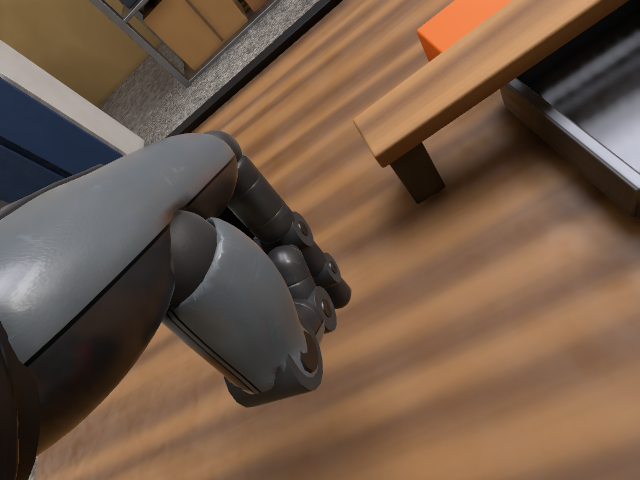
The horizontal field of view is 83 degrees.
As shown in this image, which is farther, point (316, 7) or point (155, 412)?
point (316, 7)

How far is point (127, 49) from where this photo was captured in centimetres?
402.8

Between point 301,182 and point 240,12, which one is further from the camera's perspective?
point 240,12

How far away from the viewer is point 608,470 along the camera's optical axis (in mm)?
166

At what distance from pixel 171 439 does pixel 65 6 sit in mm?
4777

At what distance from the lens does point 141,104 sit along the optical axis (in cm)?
351.1

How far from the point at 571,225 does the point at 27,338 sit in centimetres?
25.5

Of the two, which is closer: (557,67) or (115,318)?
(115,318)

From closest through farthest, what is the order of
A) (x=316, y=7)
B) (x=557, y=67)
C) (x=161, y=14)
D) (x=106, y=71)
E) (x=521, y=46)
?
(x=521, y=46) → (x=557, y=67) → (x=316, y=7) → (x=161, y=14) → (x=106, y=71)

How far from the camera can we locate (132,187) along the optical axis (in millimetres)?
78

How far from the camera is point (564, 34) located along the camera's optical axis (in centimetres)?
19.7

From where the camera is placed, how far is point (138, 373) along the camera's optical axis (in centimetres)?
38.3

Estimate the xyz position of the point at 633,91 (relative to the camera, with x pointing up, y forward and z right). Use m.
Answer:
(0.091, 0.223, 0.193)

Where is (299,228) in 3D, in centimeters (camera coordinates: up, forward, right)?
(0.5, 15.3, -0.9)

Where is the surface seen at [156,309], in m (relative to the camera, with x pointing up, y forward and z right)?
(-0.014, 0.071, -0.032)

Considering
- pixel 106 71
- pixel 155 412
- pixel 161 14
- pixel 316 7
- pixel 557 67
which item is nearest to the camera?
pixel 557 67

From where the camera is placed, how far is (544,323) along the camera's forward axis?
0.668 feet

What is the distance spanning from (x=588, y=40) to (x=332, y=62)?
0.857 feet

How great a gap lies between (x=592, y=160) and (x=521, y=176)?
0.154 feet

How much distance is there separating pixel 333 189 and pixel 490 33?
170 millimetres

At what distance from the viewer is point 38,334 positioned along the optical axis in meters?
0.052

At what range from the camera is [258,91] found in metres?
0.505

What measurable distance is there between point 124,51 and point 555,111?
16.055 ft
